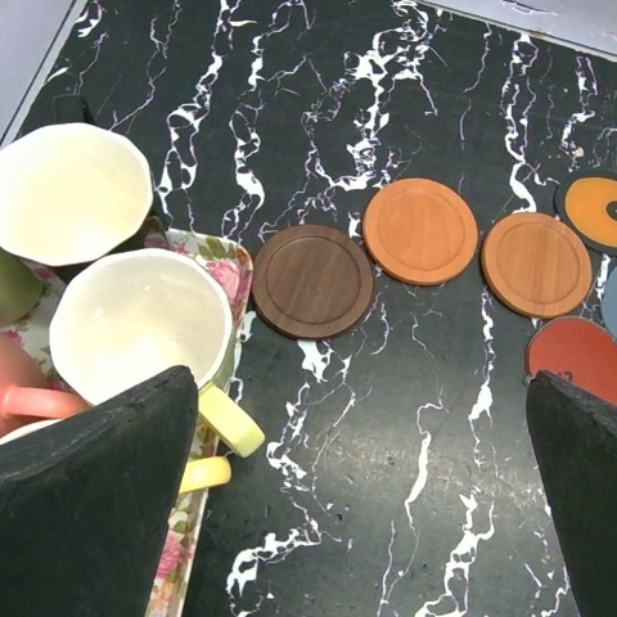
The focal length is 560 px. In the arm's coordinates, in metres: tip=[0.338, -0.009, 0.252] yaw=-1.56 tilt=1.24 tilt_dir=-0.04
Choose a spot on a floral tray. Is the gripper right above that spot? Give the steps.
Floral tray: pixel (226, 256)
Going straight down, the gripper lands at: (308, 463)
Error right in the picture ≈ -0.065 m
Error up in the picture ≈ 0.143 m
Picture right, in the arm's axes = (cos(yaw), sin(yaw)) = (cos(-1.56), sin(-1.56)) = (0.011, -1.000)
Picture up, in the arm's axes = (-sin(yaw), cos(yaw)) = (1.000, 0.011)
Move = error right × picture right + error up × picture up = -0.065 × (0.011, -1.000) + 0.143 × (1.000, 0.011) = (0.142, 0.067) m
Target = tip + move = (0.338, -0.009) + (0.142, 0.067) = (0.480, 0.058) m
Length of the move = √(0.142² + 0.067²) = 0.157 m
Lined up (within 0.02 m)? 0.157 ≥ 0.02, so no
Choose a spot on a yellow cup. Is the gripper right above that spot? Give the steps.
Yellow cup: pixel (138, 321)
Going straight down, the gripper lands at: (308, 463)
Error right in the picture ≈ -0.091 m
Error up in the picture ≈ 0.053 m
Picture right, in the arm's axes = (cos(yaw), sin(yaw)) = (cos(-1.56), sin(-1.56)) = (0.011, -1.000)
Picture up, in the arm's axes = (-sin(yaw), cos(yaw)) = (1.000, 0.011)
Move = error right × picture right + error up × picture up = -0.091 × (0.011, -1.000) + 0.053 × (1.000, 0.011) = (0.052, 0.092) m
Target = tip + move = (0.338, -0.009) + (0.052, 0.092) = (0.390, 0.083) m
Length of the move = √(0.052² + 0.092²) = 0.106 m
Lined up (within 0.02 m)? 0.106 ≥ 0.02, so no
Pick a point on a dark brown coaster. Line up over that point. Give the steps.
Dark brown coaster: pixel (311, 280)
Going straight down, the gripper lands at: (308, 463)
Error right in the picture ≈ -0.004 m
Error up in the picture ≈ 0.128 m
Picture right, in the arm's axes = (cos(yaw), sin(yaw)) = (cos(-1.56), sin(-1.56)) = (0.011, -1.000)
Picture up, in the arm's axes = (-sin(yaw), cos(yaw)) = (1.000, 0.011)
Move = error right × picture right + error up × picture up = -0.004 × (0.011, -1.000) + 0.128 × (1.000, 0.011) = (0.128, 0.005) m
Target = tip + move = (0.338, -0.009) + (0.128, 0.005) = (0.466, -0.004) m
Length of the move = √(0.128² + 0.005²) = 0.128 m
Lined up already (within 0.02 m)? 0.128 ≥ 0.02, so no
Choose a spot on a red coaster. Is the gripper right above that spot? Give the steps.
Red coaster: pixel (577, 360)
Going straight down, the gripper lands at: (308, 463)
Error right in the picture ≈ 0.199 m
Error up in the picture ≈ 0.078 m
Picture right, in the arm's axes = (cos(yaw), sin(yaw)) = (cos(-1.56), sin(-1.56)) = (0.011, -1.000)
Picture up, in the arm's axes = (-sin(yaw), cos(yaw)) = (1.000, 0.011)
Move = error right × picture right + error up × picture up = 0.199 × (0.011, -1.000) + 0.078 × (1.000, 0.011) = (0.080, -0.198) m
Target = tip + move = (0.338, -0.009) + (0.080, -0.198) = (0.418, -0.207) m
Length of the move = √(0.080² + (-0.198)²) = 0.214 m
Lined up (within 0.02 m)? 0.214 ≥ 0.02, so no
